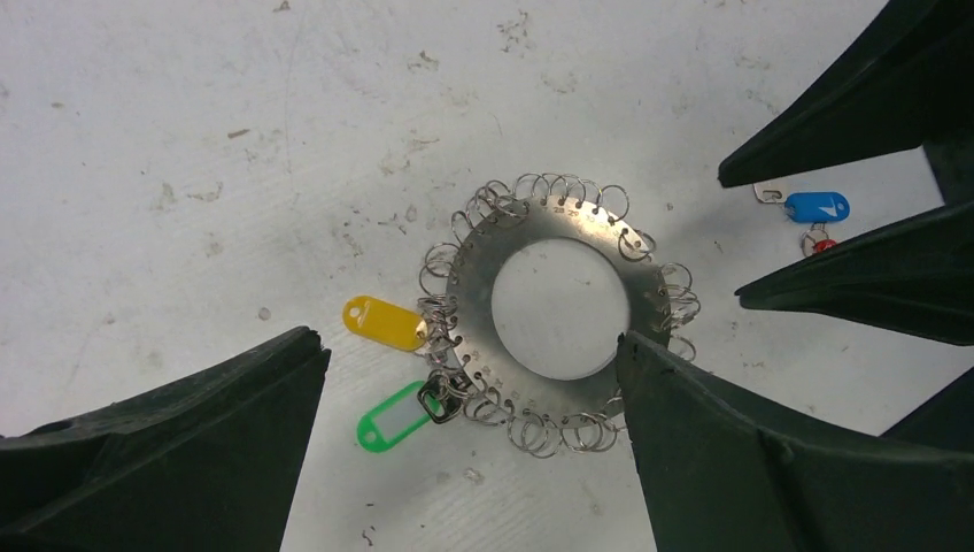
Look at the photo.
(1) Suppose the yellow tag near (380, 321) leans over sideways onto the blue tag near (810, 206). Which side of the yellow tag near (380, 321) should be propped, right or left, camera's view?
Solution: Right.
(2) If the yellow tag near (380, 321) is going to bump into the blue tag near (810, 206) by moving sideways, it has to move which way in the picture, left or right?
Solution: Right.
